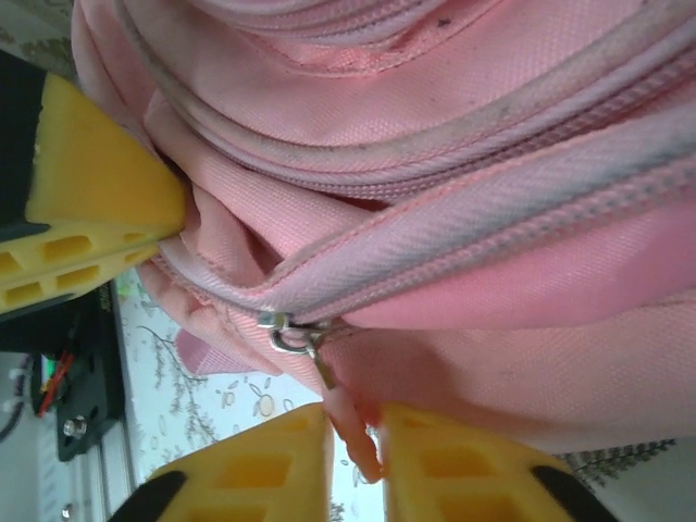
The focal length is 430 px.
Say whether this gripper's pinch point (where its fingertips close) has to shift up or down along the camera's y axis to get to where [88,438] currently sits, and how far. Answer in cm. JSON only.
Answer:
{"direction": "down", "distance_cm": 7.6}

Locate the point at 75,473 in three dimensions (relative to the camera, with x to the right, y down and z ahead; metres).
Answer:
(-0.182, 0.141, 0.277)

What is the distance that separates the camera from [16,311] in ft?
0.348

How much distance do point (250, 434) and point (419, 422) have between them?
0.102ft

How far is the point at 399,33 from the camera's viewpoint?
0.264 feet

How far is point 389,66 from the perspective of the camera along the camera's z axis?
83 mm

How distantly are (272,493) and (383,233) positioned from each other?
1.68 inches

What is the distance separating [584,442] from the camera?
0.101 m

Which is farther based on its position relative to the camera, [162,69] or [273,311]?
[162,69]

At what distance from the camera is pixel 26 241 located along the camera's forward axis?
0.079 metres

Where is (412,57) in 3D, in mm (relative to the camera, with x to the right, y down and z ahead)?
(12, -39, 81)

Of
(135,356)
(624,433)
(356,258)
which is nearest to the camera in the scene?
(356,258)

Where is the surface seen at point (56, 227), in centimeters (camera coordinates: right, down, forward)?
(-5.6, -0.6, 7.9)

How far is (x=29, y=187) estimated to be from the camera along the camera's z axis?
77 millimetres

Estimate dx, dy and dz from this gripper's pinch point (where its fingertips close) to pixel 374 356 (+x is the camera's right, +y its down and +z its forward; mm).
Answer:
(5, -12, 11)

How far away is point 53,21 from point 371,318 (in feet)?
1.764

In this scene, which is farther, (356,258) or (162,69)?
(162,69)

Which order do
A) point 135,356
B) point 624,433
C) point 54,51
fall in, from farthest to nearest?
point 54,51 → point 135,356 → point 624,433

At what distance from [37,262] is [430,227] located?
0.266ft

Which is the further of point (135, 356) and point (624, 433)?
point (135, 356)

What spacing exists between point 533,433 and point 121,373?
256 mm

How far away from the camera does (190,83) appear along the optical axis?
0.103 meters

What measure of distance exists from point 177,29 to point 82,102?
1.28 inches

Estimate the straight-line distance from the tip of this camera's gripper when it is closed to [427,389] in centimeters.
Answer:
2.2

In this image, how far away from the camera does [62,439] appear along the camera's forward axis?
10.86 inches

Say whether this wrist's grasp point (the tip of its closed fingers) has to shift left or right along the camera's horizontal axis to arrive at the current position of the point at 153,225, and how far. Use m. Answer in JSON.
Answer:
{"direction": "left", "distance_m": 0.048}

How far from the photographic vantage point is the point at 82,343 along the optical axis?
29.1cm
